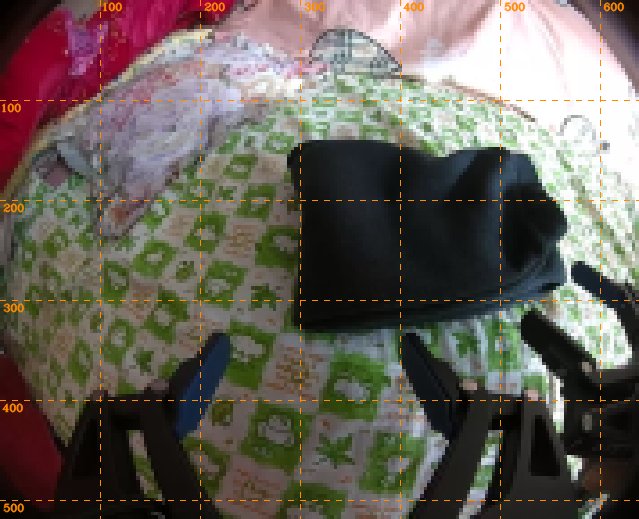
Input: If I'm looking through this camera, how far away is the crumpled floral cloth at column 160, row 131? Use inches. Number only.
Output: 9.1
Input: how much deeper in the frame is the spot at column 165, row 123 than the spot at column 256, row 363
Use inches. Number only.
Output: 3.0
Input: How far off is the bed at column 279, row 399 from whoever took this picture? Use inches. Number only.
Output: 5.6
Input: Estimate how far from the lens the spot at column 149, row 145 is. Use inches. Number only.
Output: 8.9
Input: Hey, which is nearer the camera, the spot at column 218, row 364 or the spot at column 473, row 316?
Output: spot at column 218, row 364
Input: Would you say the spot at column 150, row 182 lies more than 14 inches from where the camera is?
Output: No.
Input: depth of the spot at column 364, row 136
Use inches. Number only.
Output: 11.0
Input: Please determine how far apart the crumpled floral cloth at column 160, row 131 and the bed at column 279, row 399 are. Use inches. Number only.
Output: 12.7
